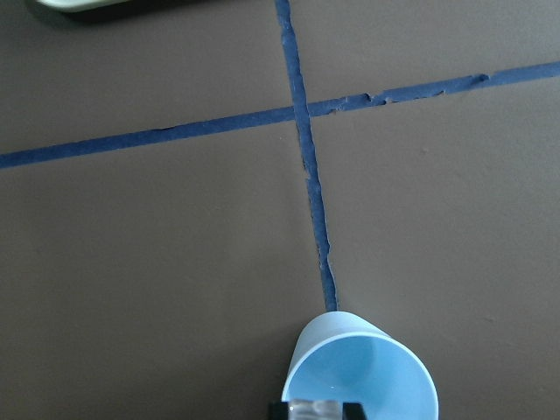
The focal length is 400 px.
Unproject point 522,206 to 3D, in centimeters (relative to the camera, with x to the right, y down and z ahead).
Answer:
(16.8, -0.2, 28.1)

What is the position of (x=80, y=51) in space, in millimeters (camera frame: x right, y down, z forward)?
(-141, -111, 283)

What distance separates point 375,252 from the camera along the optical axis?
0.282 metres

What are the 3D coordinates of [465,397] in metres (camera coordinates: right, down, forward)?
(0.128, 0.132, 0.282)

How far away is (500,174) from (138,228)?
255 mm

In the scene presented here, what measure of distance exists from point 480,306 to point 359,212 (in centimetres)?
10.7

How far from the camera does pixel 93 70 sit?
0.930ft

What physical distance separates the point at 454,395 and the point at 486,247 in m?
0.106

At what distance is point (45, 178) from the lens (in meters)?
0.284

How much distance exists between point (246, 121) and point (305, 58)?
0.060m

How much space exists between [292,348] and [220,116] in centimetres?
17.0

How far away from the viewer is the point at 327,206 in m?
0.282

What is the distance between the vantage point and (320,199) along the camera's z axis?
0.282m

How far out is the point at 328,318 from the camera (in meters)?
0.264

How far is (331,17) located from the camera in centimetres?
28.1

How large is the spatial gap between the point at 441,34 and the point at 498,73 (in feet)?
0.156

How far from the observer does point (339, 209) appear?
282 mm

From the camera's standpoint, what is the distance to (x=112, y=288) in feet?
0.933
